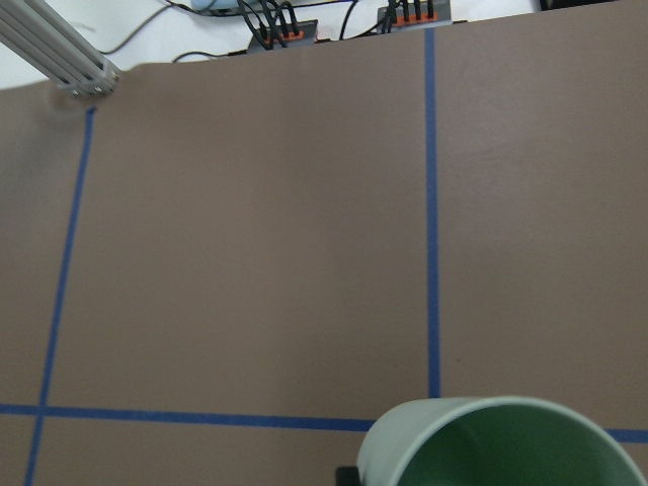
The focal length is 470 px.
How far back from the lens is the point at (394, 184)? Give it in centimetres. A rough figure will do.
46 centimetres.
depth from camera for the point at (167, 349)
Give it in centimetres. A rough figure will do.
47 centimetres.
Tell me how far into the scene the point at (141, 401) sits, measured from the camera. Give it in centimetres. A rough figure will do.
46 centimetres.
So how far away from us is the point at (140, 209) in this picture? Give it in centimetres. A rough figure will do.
52 centimetres.
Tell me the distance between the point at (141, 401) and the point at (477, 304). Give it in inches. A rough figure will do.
13 inches.
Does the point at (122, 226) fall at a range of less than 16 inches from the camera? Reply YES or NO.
NO.
